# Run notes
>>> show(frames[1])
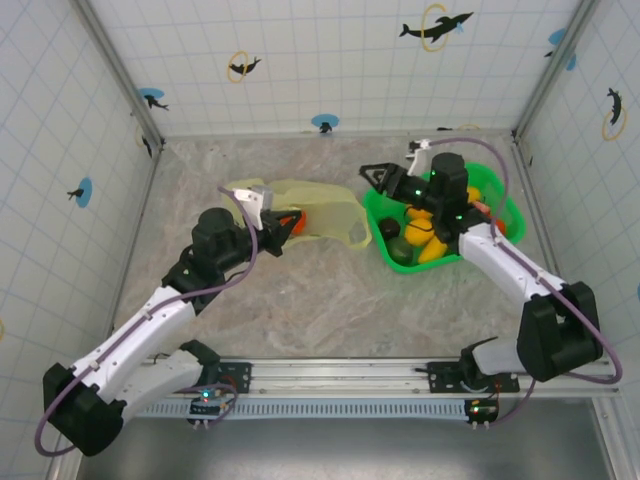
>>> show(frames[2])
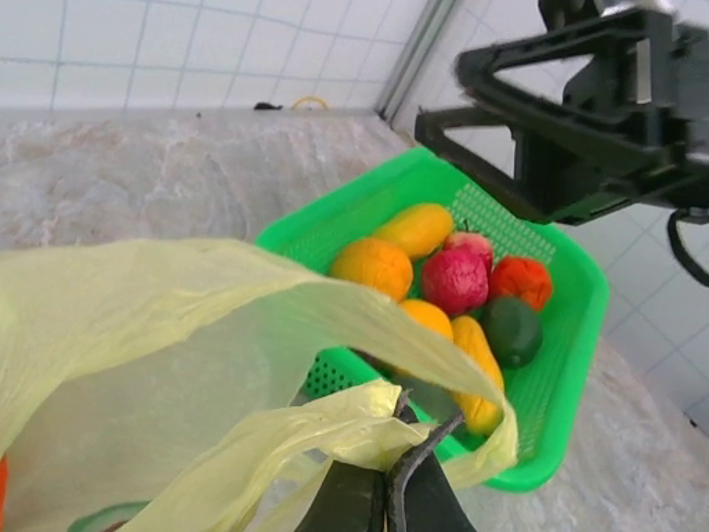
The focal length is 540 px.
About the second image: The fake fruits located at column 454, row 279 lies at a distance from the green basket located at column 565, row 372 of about 6 inches.
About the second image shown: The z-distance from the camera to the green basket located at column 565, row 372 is 17 inches.
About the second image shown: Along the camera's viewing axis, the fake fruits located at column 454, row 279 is 21 inches out.
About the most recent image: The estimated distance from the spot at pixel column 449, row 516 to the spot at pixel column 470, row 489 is 16 inches.
